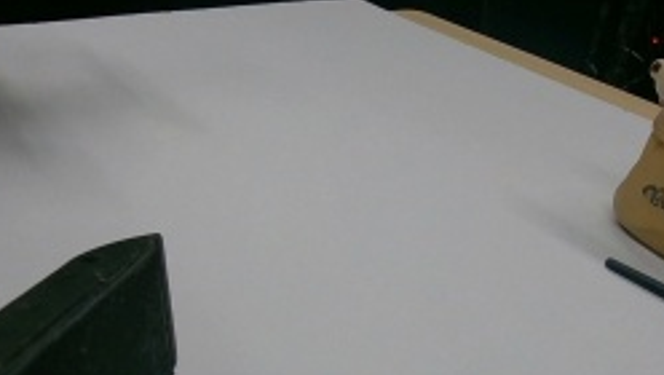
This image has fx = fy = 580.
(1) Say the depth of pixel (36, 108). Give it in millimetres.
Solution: 430 millimetres.
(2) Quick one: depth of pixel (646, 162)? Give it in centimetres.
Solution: 29.5 centimetres.
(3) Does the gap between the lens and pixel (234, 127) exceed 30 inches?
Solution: No.
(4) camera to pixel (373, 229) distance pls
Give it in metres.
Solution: 0.315 metres.
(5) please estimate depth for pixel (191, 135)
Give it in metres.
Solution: 0.403 metres.
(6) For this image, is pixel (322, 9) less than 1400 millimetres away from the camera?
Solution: Yes.
